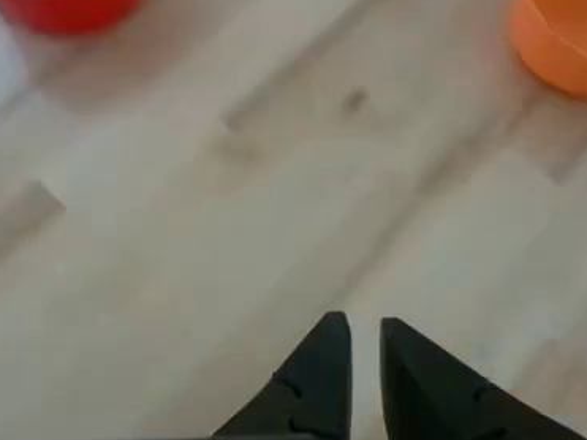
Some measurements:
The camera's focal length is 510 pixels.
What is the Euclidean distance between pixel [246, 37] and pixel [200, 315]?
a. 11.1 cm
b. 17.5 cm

b

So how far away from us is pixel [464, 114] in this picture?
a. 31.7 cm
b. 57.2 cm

a

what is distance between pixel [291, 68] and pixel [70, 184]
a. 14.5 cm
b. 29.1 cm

a

